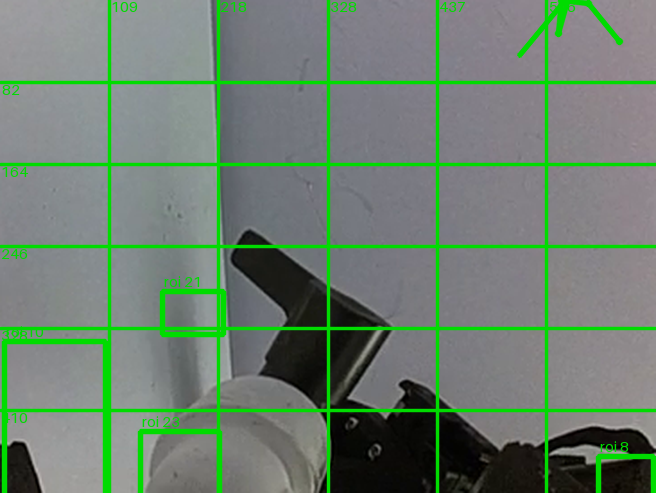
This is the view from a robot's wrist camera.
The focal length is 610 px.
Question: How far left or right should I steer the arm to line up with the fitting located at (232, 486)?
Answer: Left: 0.7 cm

